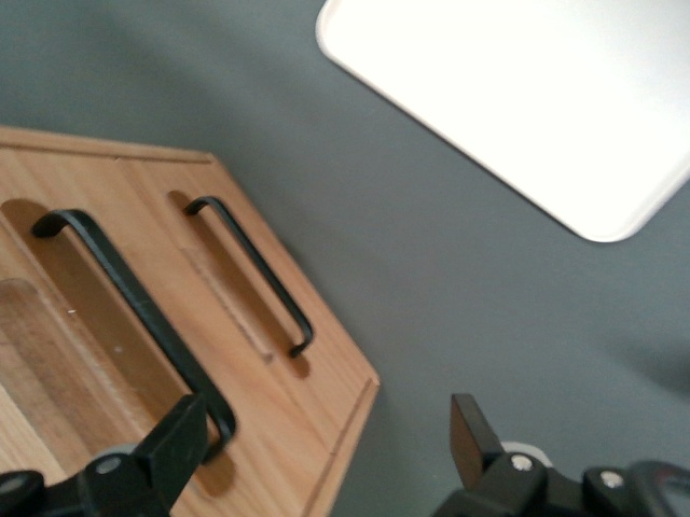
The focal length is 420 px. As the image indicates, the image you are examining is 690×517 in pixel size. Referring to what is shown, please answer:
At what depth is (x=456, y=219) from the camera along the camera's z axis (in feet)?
1.46

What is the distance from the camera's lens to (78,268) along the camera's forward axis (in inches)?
9.37

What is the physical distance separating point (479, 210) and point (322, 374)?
0.23 metres

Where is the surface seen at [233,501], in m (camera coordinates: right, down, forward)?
(-0.068, 0.141, 0.239)

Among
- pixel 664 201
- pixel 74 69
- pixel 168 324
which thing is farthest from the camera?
pixel 74 69

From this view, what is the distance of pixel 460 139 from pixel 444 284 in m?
0.16

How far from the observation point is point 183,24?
0.47 meters

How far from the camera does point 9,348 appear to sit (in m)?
0.19

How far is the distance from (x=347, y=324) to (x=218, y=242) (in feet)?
0.64

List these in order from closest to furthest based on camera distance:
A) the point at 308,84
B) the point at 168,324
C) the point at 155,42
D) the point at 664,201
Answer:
the point at 168,324, the point at 664,201, the point at 308,84, the point at 155,42

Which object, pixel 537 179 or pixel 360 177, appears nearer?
pixel 537 179

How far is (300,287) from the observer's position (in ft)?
1.53

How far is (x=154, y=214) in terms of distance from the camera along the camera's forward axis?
0.33m

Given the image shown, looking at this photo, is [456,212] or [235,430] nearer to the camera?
[235,430]

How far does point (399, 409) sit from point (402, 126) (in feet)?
1.09

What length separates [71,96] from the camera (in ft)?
1.74

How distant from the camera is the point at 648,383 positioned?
0.43 m

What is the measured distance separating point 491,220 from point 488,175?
47 millimetres

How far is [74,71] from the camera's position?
52.2cm

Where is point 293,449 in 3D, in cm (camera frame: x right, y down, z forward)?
(-4.1, 14.1, 30.5)

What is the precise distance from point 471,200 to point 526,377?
0.677ft

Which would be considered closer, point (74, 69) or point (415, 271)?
point (415, 271)

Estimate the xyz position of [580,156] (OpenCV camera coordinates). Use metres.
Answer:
(0.223, -0.099, 0.399)
